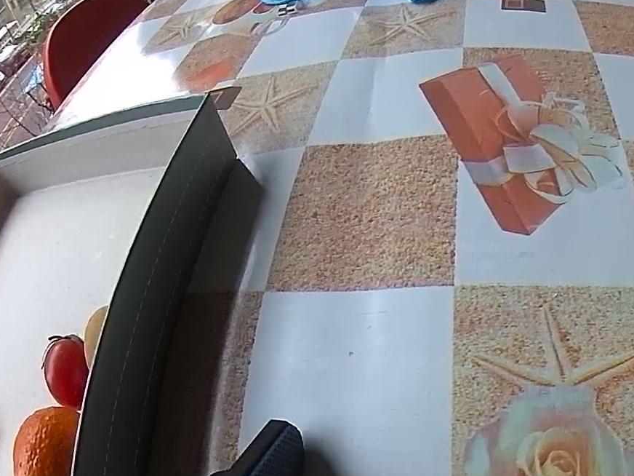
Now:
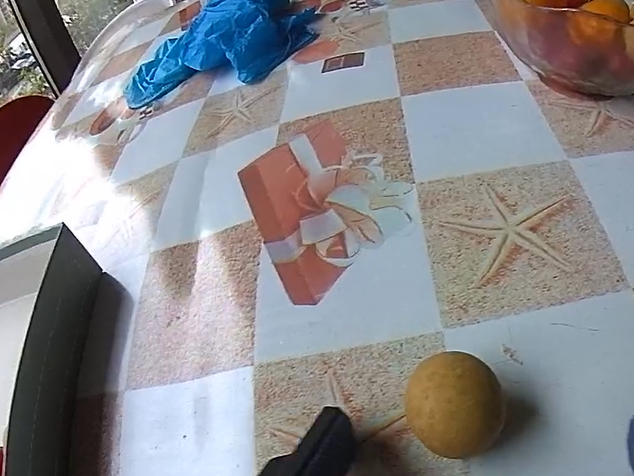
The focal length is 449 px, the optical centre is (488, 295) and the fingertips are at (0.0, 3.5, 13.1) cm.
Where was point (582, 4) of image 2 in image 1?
out of view
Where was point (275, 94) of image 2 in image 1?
[452, 18]
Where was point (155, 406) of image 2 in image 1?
[311, 313]
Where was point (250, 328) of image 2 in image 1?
[449, 245]
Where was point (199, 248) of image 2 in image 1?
[374, 152]
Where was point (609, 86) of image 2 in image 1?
out of view
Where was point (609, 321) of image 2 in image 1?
out of view
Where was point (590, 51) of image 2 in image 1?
out of view
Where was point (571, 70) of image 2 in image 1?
out of view
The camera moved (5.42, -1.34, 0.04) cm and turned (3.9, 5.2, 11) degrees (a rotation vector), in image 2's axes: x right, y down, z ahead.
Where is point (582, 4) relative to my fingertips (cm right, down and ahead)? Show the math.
In image 1: out of view, so can't triangulate
Depth by eye ≈ 20.0 cm
Right of the camera ≈ 5.0 cm
Down from the camera ≈ -15.5 cm
Offset = (right, down, depth) - fingertips = (5.0, -15.5, 20.0) - (0.0, 3.5, 13.1) = (5.0, -19.0, 6.9) cm
Would the fingertips close on that exact spot? no
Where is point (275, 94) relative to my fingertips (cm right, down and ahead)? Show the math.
In image 1: (452, 18)
Lens distortion: too large to triangulate
Depth by eye ≈ 21.4 cm
Right of the camera ≈ -12.0 cm
Down from the camera ≈ -11.3 cm
Offset = (right, down, depth) - fingertips = (-12.0, -11.3, 21.4) - (0.0, 3.5, 13.1) = (-12.0, -14.8, 8.3) cm
Would the fingertips close on that exact spot? no
